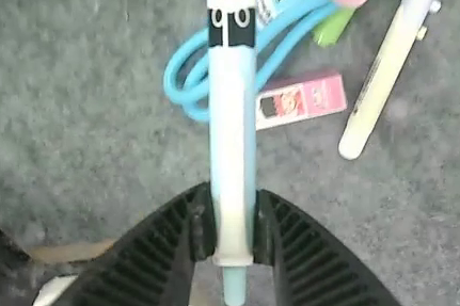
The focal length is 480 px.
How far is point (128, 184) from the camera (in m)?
0.236
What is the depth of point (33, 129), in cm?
22.5
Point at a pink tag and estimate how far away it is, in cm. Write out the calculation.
Location: (301, 96)
Opposite edges: (293, 79), (303, 119)
Span in the image = √((303 - 293)² + (119 - 79)²) = 41 px
True span ≈ 1.8 cm
Depth = focal length × true span / span in the image = 480 × 1.8 / 41 = 21.1 cm
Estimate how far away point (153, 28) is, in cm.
21.1
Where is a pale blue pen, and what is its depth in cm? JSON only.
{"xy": [232, 83], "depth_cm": 11.8}
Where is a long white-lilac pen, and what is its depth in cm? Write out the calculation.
Location: (408, 30)
Opposite edges: (399, 5), (426, 17)
Span in the image = √((426 - 399)² + (17 - 5)²) = 30 px
True span ≈ 1.2 cm
Depth = focal length × true span / span in the image = 480 × 1.2 / 30 = 19.2 cm
